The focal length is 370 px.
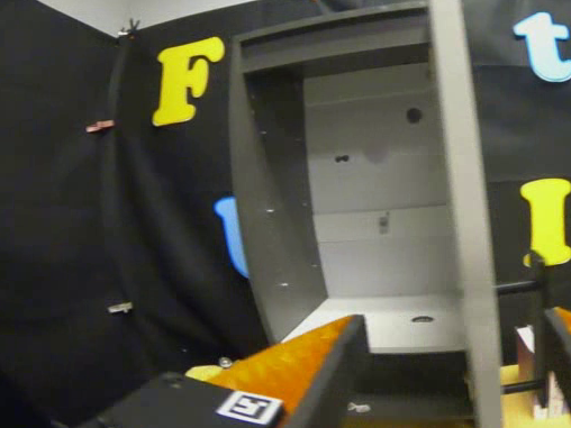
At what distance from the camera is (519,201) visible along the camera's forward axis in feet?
2.860

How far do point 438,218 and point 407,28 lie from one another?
0.455m

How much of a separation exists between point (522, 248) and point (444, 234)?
1.184 ft

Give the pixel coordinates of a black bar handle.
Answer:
(519, 288)

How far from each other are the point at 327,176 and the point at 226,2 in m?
0.900

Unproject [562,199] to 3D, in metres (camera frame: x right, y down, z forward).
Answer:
(0.768, -0.027, 0.824)

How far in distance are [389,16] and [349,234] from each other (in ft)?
1.749

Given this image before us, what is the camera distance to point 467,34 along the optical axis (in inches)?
34.51

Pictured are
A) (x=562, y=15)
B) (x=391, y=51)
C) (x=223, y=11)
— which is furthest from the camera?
(x=223, y=11)

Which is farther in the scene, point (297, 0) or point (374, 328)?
point (297, 0)

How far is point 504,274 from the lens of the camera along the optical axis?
0.910 m

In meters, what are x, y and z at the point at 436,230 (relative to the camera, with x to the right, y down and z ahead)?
(0.318, 0.046, 0.739)

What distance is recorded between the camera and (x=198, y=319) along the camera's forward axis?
117.7cm

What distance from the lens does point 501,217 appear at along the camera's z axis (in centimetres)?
89.5

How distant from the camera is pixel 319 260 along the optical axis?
85.1 centimetres

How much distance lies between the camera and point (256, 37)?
0.589 meters

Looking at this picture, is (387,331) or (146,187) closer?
(387,331)

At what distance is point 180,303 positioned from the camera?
119.3cm

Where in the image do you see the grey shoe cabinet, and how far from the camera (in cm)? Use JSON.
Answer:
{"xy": [290, 191], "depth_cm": 76.9}
